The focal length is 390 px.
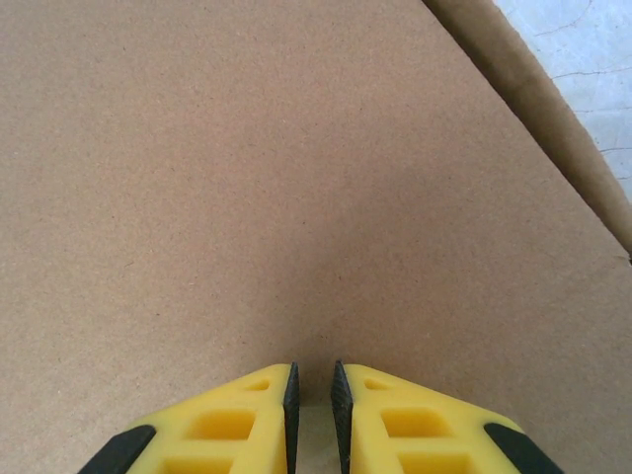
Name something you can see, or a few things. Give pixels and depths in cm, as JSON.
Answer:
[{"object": "flat brown panel", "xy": [247, 197], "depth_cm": 10.9}]

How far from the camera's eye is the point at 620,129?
128 mm

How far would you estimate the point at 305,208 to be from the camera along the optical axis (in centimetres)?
10.9

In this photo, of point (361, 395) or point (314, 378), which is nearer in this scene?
point (361, 395)

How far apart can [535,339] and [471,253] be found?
0.029 meters

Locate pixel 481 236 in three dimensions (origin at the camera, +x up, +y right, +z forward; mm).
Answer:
(1, 47, 107)

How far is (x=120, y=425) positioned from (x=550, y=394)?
11.7 cm

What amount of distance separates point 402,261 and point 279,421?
0.187 feet

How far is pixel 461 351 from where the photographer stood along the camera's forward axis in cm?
10.6

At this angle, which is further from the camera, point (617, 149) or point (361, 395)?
point (617, 149)

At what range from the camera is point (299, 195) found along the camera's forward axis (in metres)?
0.109

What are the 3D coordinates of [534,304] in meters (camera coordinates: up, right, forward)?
(-0.018, 0.061, 0.106)

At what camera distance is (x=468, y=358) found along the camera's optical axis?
10.5cm

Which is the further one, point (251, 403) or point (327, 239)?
point (327, 239)

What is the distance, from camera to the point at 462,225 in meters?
0.107

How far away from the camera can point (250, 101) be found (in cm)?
11.1

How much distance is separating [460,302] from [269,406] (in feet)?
0.205

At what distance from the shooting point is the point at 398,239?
0.353 ft
